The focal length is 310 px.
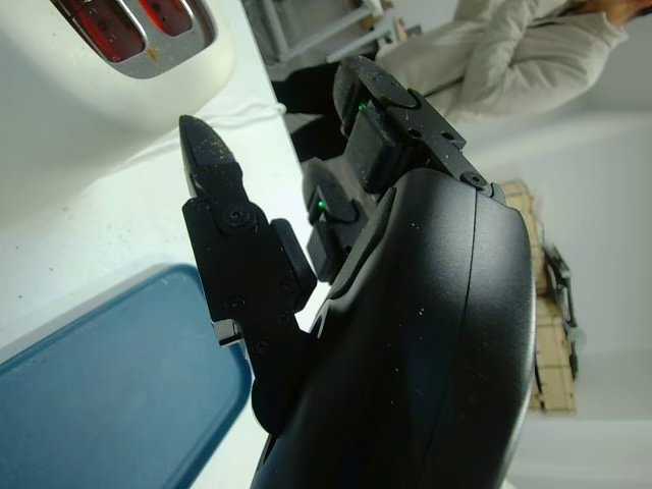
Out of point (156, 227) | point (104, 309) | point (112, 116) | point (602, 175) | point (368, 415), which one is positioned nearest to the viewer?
point (368, 415)

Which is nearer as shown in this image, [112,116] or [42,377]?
[112,116]

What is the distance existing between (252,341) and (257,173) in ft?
1.267

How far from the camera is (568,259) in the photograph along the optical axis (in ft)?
9.522

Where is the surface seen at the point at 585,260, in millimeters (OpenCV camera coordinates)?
(2551, 196, 2851)

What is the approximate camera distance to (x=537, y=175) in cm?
289.6

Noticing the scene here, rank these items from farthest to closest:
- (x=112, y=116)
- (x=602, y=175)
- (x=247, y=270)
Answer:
(x=602, y=175) > (x=112, y=116) > (x=247, y=270)

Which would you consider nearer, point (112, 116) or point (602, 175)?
point (112, 116)

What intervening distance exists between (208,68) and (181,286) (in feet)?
0.670

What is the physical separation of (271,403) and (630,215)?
150.70 inches

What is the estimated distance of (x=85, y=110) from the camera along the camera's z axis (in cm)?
10.6

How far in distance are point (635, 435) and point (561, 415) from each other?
1.991 ft

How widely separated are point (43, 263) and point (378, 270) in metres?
0.243

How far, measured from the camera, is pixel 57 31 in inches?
3.53

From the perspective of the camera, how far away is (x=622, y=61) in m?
2.446

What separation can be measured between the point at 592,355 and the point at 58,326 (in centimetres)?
431.5

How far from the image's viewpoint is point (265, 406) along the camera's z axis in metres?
0.065

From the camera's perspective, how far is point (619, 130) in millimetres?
2590

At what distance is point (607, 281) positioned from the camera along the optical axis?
2.823 meters

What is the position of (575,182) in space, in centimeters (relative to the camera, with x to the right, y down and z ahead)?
(239.4, -52.1, 278.4)

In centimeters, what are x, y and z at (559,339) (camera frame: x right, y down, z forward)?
(238.8, 97.8, 295.1)

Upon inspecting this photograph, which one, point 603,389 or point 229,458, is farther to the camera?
point 603,389

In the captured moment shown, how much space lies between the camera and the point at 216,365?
0.990 ft
